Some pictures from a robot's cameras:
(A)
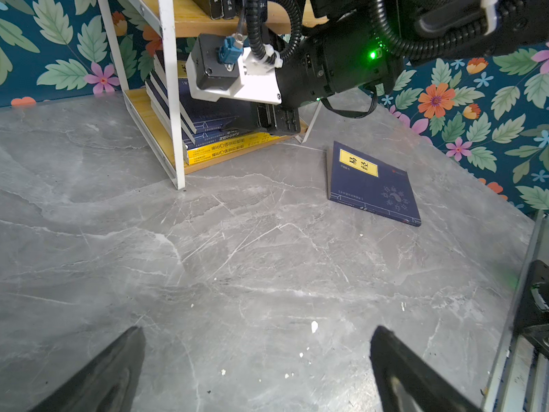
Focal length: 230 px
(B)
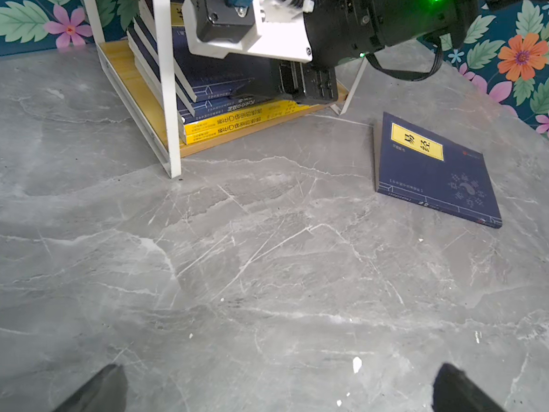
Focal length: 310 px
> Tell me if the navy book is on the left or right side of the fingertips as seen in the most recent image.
right
